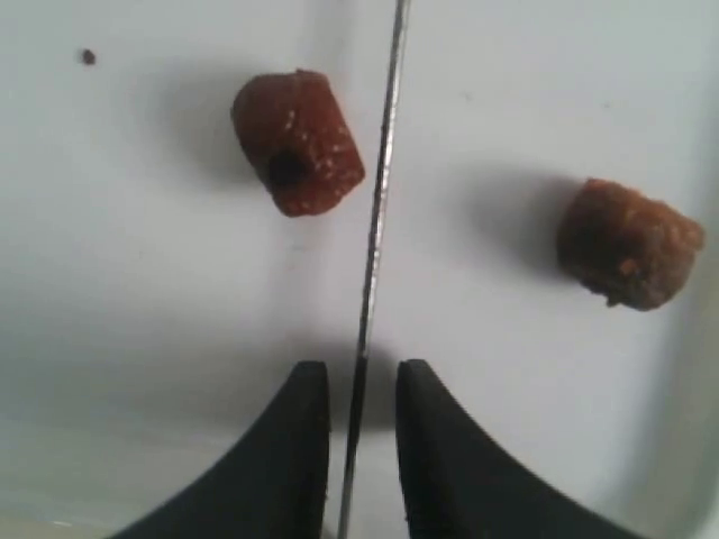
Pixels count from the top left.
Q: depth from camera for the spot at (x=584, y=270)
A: 10.6 cm
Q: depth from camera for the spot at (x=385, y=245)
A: 12.0 cm
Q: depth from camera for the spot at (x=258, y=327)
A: 12.4 cm
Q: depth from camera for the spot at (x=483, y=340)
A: 12.3 cm
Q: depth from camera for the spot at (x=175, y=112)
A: 11.7 cm
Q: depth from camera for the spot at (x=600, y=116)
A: 11.5 cm
